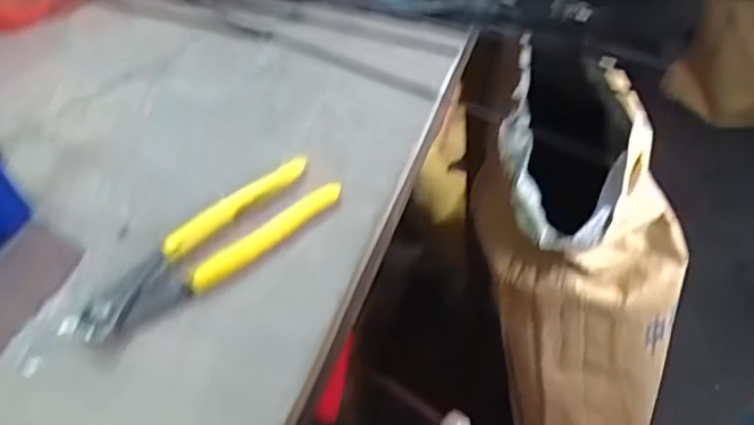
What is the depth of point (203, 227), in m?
0.377
